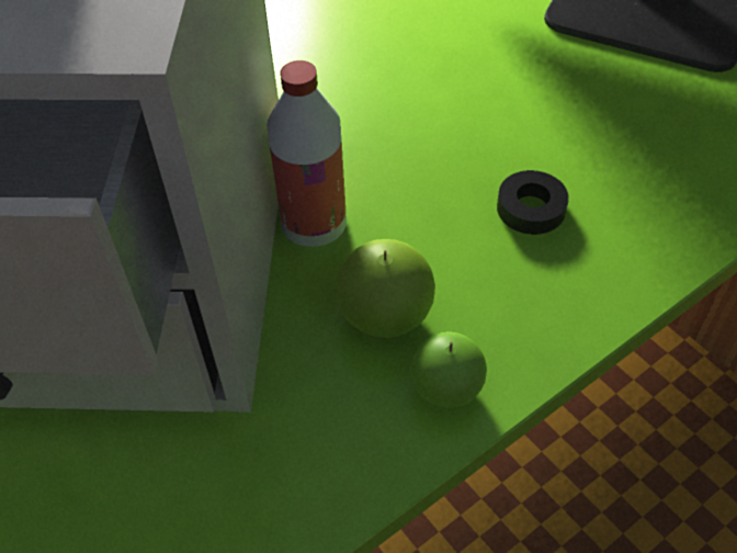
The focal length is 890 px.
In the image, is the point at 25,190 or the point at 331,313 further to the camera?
the point at 331,313

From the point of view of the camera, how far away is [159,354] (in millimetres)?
642

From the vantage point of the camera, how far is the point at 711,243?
2.714ft

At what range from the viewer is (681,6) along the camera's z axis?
1034 mm

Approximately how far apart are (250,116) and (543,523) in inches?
36.75

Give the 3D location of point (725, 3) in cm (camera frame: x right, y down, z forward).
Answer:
(41.5, -31.7, 103.5)

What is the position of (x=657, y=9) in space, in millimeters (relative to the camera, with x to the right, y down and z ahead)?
(335, -310, 1032)

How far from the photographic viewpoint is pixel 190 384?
674 mm

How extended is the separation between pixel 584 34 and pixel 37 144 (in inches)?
24.74

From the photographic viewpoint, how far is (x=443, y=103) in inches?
37.57

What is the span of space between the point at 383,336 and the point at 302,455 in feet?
0.39

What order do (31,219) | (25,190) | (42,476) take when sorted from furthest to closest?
(42,476)
(25,190)
(31,219)

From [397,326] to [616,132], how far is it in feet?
1.18

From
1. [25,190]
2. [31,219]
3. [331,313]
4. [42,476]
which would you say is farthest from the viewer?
[331,313]

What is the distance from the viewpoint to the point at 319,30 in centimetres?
103.8

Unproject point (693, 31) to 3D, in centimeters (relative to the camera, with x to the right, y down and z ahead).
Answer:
(36.7, -27.7, 100.5)

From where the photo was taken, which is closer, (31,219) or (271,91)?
(31,219)

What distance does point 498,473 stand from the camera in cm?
144.6

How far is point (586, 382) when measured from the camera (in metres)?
0.76

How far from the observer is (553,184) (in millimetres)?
851

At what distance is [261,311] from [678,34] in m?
0.58

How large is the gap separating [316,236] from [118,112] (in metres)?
0.22

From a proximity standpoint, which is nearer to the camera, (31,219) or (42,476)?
(31,219)
